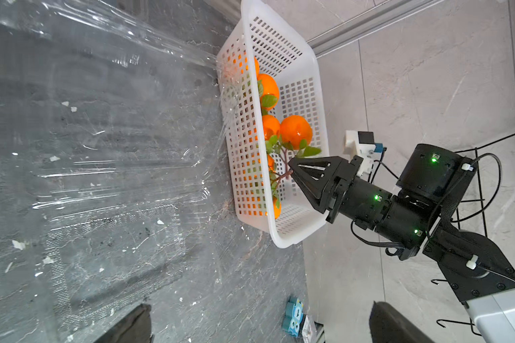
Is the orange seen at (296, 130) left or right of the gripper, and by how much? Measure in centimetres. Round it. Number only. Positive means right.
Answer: 6
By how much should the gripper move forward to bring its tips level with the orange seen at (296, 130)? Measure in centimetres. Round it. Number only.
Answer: 34
